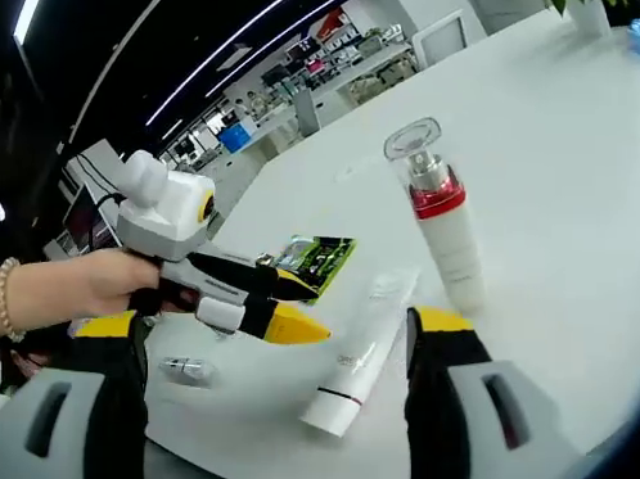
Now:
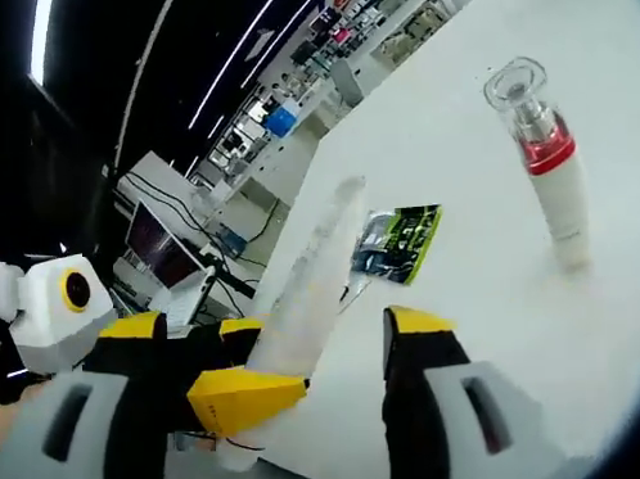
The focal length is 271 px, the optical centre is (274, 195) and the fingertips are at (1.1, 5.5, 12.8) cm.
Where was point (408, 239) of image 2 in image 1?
[319, 265]
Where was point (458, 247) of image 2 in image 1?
[362, 278]
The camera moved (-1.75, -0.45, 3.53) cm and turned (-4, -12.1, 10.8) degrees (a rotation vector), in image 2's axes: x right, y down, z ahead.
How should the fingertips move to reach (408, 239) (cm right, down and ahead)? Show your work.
In image 1: (319, 265)
Lens distortion: too large to triangulate
Depth by eye ≈ 32.7 cm
Right of the camera ≈ 17.9 cm
Down from the camera ≈ 5.9 cm
Offset = (right, down, depth) - fingertips = (17.9, 5.9, 32.7) - (1.1, 5.5, 12.8) = (16.8, 0.4, 19.9) cm
Between the fingers? no
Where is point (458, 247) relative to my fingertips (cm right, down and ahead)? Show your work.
In image 1: (362, 278)
Lens distortion: too large to triangulate
Depth by eye ≈ 24.5 cm
Right of the camera ≈ 20.3 cm
Down from the camera ≈ 5.8 cm
Offset = (right, down, depth) - fingertips = (20.3, 5.8, 24.5) - (1.1, 5.5, 12.8) = (19.2, 0.3, 11.7) cm
Between the fingers? no
